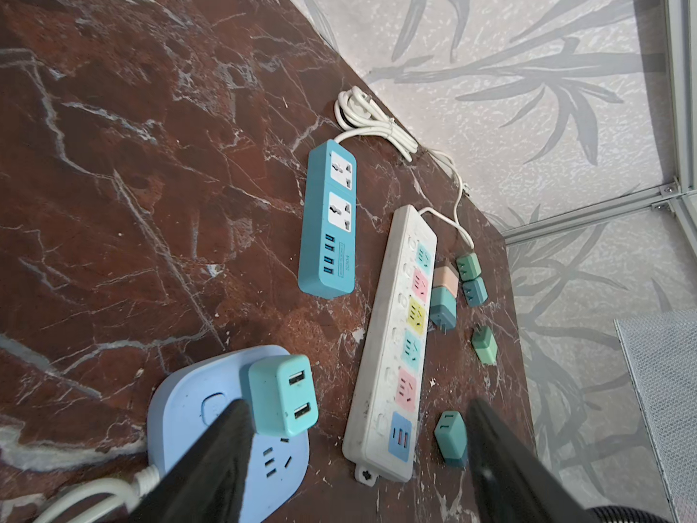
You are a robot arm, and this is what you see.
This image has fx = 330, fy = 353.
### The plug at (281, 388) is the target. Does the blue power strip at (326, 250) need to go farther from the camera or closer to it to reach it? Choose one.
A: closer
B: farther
A

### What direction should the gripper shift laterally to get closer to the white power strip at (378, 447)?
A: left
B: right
B

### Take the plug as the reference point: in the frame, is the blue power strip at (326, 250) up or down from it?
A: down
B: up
B

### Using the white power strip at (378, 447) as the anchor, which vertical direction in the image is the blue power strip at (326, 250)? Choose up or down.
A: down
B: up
B

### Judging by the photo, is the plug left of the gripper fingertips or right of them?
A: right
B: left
B

